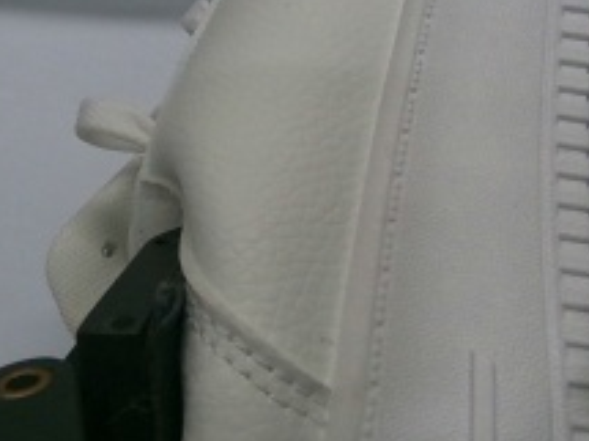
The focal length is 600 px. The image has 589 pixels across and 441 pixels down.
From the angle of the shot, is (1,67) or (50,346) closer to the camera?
(50,346)

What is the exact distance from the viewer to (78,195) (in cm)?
23.6

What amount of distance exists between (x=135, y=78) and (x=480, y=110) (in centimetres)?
21.3

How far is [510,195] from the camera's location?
0.083 m

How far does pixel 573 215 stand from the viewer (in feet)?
0.267

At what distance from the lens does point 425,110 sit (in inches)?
3.46

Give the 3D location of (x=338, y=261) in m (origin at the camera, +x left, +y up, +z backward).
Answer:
(-0.006, -0.006, -0.081)

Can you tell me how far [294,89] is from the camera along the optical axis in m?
0.092

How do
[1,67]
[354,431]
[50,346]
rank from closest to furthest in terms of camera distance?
[354,431]
[50,346]
[1,67]

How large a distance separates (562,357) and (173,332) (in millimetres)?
50

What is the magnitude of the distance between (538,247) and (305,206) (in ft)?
0.107

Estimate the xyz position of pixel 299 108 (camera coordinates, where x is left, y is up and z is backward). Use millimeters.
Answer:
(-1, 17, -90)

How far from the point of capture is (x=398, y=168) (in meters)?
0.085

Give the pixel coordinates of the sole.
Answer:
[573,173]

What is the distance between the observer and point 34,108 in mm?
263

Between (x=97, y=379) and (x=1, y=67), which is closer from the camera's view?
(x=97, y=379)

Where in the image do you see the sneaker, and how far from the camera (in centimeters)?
(395, 215), 8.2 centimeters

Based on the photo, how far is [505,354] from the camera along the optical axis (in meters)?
0.074
